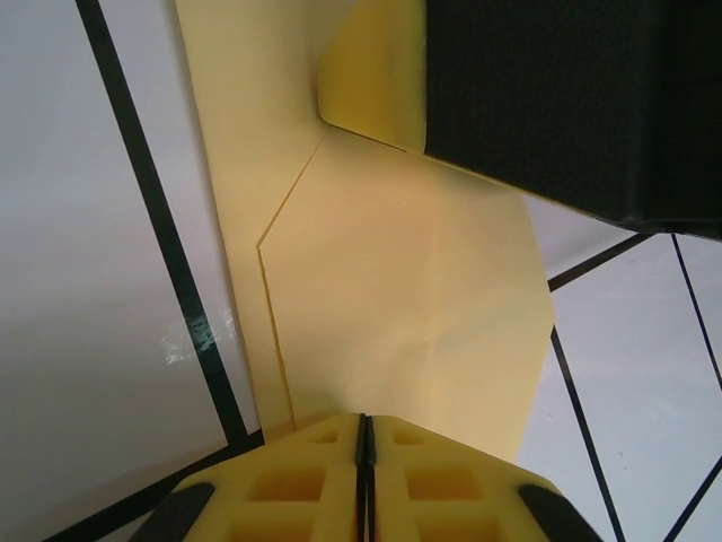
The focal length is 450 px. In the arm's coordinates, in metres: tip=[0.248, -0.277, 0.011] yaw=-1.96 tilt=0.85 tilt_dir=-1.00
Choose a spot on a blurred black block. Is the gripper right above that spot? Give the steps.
Blurred black block: at (564, 102)
Where the gripper would land: (352, 433)
Offset right in the picture: about 0.001 m
Offset up in the picture: about 0.051 m
Picture right, in the arm's axes = (cos(yaw), sin(yaw)) = (cos(-1.96), sin(-1.96)) = (-0.379, -0.925)
Picture up, in the arm's axes = (-sin(yaw), cos(yaw)) = (0.925, -0.379)
Move = offset right * picture right + offset up * picture up = 0.001 * (-0.379, -0.925) + 0.051 * (0.925, -0.379) = (0.047, -0.020) m
New position = tip + move = (0.248, -0.277) + (0.047, -0.020) = (0.295, -0.297) m
Length of the move = sqrt(0.047^2 + (-0.020)^2) = 0.051 m
Lined up (within 0.02 m)? 0.051 >= 0.02, so no
